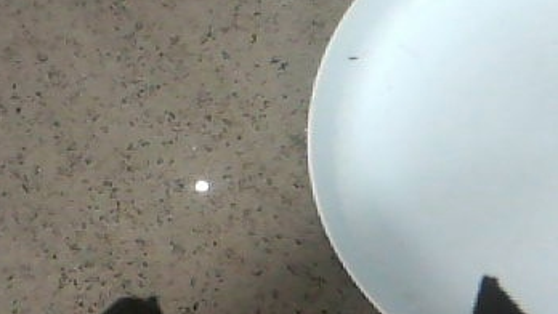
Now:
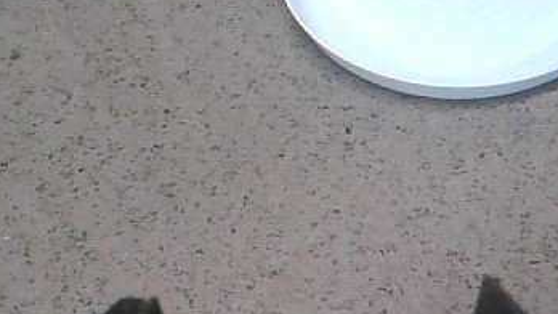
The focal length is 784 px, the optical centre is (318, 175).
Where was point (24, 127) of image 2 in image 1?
out of view
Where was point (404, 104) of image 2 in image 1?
out of view
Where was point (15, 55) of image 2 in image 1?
out of view
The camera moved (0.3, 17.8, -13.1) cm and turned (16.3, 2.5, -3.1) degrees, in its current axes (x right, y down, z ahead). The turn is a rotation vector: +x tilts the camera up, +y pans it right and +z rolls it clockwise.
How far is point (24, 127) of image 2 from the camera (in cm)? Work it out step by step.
Same point in image 1: out of view, so can't triangulate
Depth by eye ~ 38.3 cm
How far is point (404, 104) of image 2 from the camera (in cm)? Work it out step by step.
Same point in image 1: out of view, so can't triangulate
Depth by eye ~ 36.8 cm
